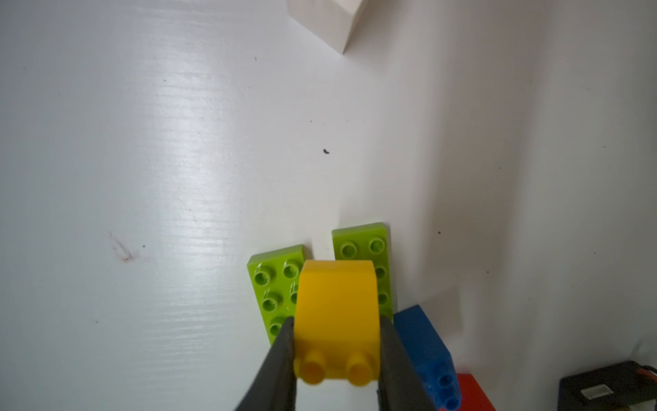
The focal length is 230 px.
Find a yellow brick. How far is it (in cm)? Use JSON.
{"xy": [336, 320], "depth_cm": 8.6}
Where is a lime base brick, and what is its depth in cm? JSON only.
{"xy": [274, 267], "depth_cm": 12.9}
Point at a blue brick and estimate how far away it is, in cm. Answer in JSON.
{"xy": [425, 347], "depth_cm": 12.8}
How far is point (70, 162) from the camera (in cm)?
11.4
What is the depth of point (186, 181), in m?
0.122
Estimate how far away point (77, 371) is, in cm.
14.1
